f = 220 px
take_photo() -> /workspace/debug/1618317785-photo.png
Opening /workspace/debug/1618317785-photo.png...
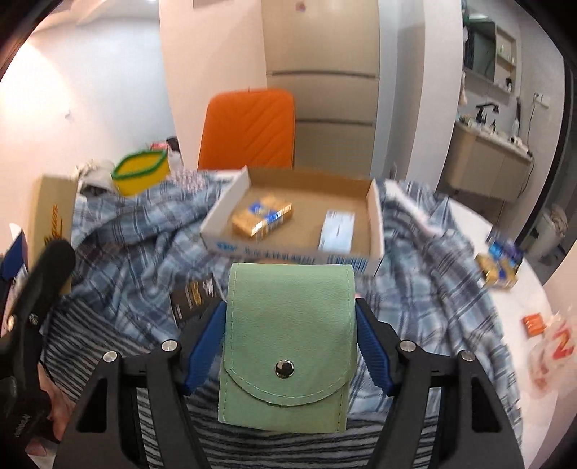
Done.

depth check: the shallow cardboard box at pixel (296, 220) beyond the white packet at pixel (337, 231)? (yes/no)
Yes
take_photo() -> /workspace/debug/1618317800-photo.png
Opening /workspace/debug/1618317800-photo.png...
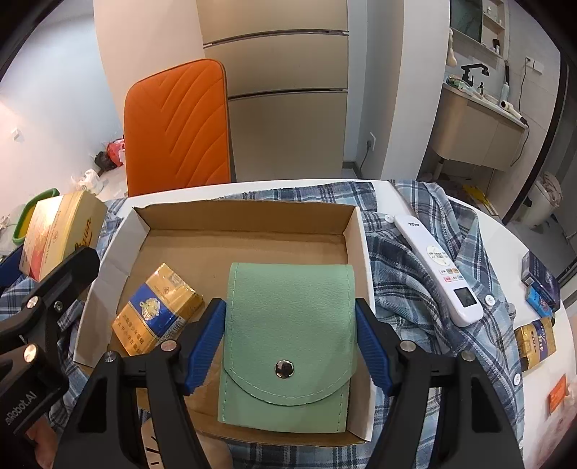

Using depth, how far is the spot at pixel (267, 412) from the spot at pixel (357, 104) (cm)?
153.2
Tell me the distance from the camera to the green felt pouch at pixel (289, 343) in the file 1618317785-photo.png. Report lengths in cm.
10.3
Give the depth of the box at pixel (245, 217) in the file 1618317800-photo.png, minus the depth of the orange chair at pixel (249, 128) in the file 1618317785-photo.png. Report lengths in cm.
-41.2
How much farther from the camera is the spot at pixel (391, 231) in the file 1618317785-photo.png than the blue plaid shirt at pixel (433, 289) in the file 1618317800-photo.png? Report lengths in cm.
17.0
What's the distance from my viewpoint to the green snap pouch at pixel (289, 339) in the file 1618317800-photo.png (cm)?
10.3
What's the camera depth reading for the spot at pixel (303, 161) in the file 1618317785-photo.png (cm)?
111.7
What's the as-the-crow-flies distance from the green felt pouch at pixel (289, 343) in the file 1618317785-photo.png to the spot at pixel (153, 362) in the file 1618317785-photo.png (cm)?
6.6
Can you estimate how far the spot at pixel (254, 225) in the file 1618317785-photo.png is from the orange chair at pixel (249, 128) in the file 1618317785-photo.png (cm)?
45.7
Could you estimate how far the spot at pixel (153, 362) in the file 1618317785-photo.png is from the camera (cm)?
5.9
